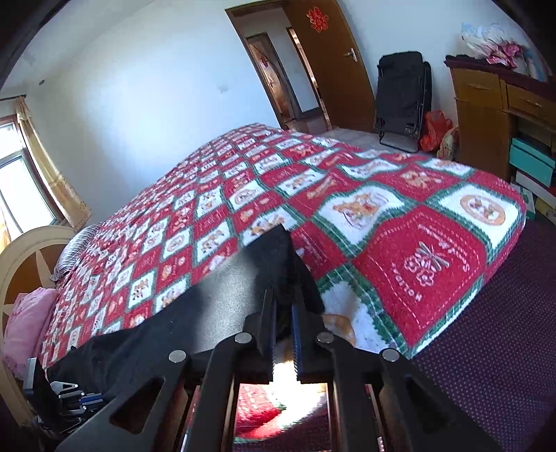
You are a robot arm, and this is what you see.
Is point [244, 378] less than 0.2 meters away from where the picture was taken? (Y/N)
Y
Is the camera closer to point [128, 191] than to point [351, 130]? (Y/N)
Y
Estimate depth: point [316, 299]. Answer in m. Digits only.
0.14
